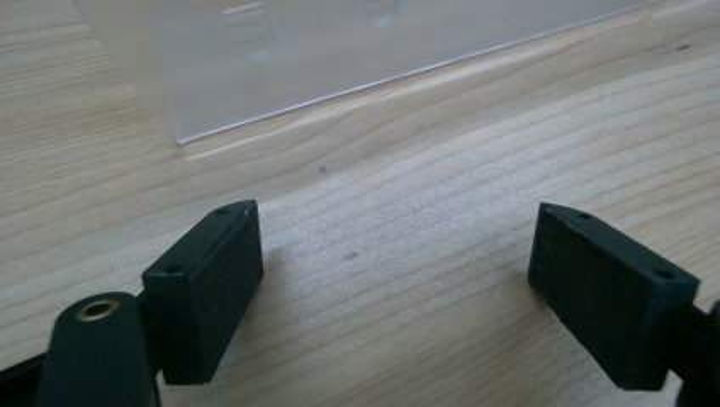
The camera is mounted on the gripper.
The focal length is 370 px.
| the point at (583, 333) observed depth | 86 mm |
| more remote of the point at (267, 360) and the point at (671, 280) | the point at (267, 360) |
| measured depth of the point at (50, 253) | 142 mm |
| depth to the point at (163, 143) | 168 mm |
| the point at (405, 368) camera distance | 127 mm |
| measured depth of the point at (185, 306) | 67 mm |
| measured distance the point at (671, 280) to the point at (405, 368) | 85 mm |
